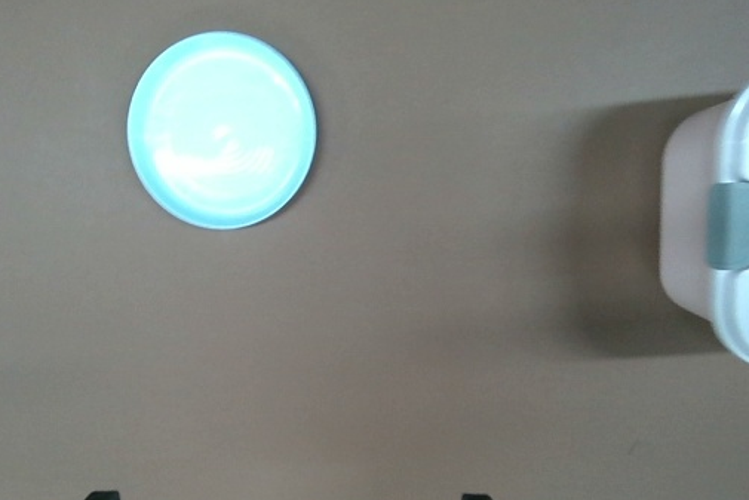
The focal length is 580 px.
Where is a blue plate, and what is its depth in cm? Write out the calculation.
Pixel: (221, 117)
Edge pixels: (221, 33), (221, 227)
Apparent span = 227 - 33 = 194 px
Real span: about 18.5 cm
Depth = focal length * real span / apparent span = 580 * 18.5 / 194 = 55.3 cm
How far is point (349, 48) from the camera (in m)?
0.558
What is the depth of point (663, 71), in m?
0.548
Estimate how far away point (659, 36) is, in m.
0.542
